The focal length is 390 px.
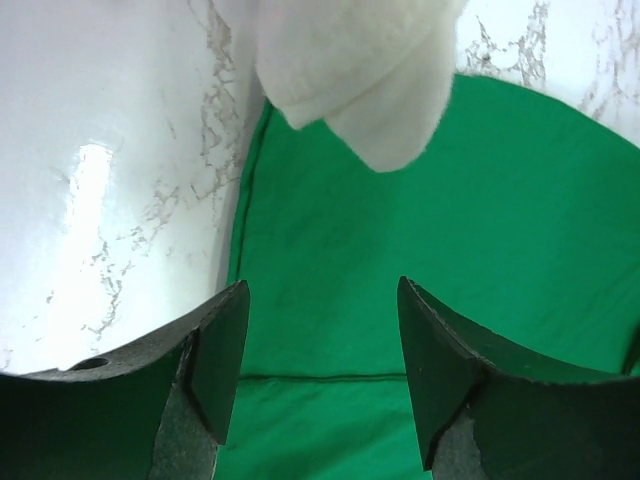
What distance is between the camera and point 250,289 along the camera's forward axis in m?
0.207

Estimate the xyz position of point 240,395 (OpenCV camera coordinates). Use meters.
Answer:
(-0.047, 0.085, 0.216)

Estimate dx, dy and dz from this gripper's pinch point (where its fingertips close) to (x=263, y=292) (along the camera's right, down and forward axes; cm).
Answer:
(-3.1, 0.9, 6.1)

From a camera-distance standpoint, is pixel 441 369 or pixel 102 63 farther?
pixel 102 63

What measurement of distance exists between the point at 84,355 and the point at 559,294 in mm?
325

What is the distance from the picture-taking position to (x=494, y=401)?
0.065 meters

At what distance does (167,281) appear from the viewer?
0.195 metres

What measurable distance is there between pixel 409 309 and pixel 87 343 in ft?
0.515

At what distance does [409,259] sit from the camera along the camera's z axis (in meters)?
0.244

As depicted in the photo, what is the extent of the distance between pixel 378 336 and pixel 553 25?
0.227m

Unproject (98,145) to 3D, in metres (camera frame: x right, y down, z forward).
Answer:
(-0.099, -0.042, 0.170)

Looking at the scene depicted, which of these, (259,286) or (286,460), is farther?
(286,460)

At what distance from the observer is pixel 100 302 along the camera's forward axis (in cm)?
18.6

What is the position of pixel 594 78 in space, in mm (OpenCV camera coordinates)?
(188, -114, 270)

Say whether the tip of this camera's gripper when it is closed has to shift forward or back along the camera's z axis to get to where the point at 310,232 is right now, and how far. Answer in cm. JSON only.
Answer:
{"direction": "forward", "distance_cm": 6.5}

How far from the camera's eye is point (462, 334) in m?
0.093

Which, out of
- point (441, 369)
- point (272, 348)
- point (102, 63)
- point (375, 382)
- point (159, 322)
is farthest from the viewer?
point (375, 382)

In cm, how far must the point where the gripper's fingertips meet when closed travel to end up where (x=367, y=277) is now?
9.0

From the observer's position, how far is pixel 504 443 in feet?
0.206

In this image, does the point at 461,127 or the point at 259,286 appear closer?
the point at 259,286

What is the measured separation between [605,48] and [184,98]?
281 mm

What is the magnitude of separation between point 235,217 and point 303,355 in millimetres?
91

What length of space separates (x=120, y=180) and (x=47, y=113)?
0.037 m

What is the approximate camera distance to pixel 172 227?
19.0 cm

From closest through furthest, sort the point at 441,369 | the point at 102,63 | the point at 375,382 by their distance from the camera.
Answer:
the point at 441,369
the point at 102,63
the point at 375,382

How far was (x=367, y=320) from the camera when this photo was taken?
24.3 cm

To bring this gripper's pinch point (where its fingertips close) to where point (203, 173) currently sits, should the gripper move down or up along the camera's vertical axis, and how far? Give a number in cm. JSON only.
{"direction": "up", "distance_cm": 5.2}
